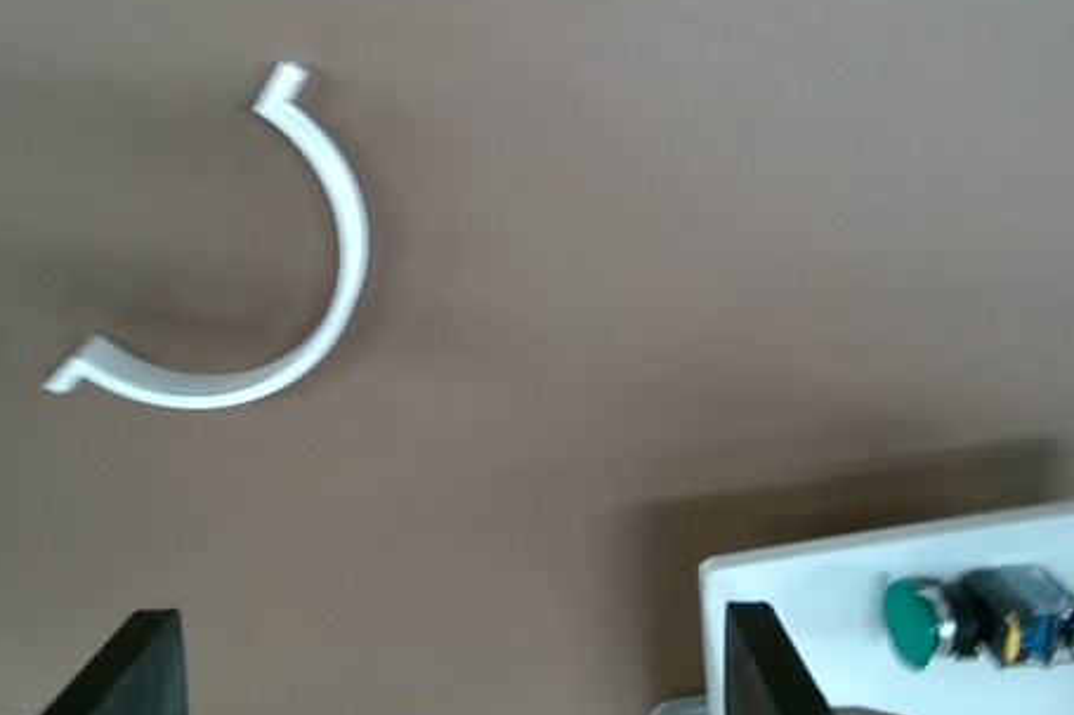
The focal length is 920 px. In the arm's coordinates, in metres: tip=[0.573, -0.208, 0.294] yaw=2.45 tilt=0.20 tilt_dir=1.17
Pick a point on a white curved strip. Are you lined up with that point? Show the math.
White curved strip: pixel (109, 364)
Where the gripper would land: (460, 242)
Offset right in the picture: about -0.171 m
Offset up in the picture: about -0.051 m
Picture right, in the arm's axes = (cos(yaw), sin(yaw)) = (cos(2.45), sin(2.45)) = (-0.770, 0.638)
Picture up, in the arm's axes = (-sin(yaw), cos(yaw)) = (-0.638, -0.770)
Move = offset right * picture right + offset up * picture up = -0.171 * (-0.770, 0.638) + (-0.051) * (-0.638, -0.770) = (0.164, -0.070) m
Goal = tip + move = (0.573, -0.208) + (0.164, -0.070) = (0.737, -0.278) m
Length of the move = sqrt(0.164^2 + (-0.070)^2) = 0.178 m
Lined up (within 0.02 m)? 0.178 >= 0.02, so no
